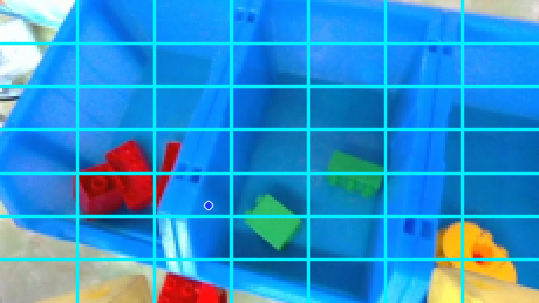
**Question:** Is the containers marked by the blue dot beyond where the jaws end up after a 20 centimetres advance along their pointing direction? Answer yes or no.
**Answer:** No

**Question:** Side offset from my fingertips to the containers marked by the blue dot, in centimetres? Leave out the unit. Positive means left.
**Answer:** 6

